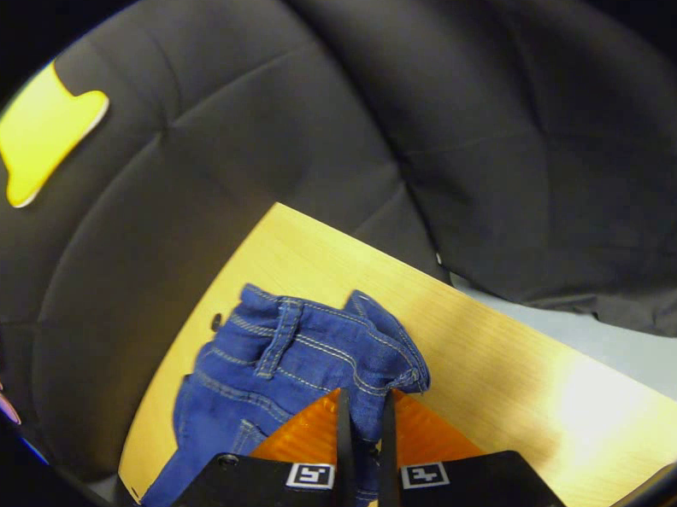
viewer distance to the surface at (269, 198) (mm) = 446
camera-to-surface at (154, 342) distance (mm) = 389
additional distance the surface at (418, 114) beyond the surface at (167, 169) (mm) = 110
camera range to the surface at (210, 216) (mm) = 388
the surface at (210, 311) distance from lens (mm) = 380
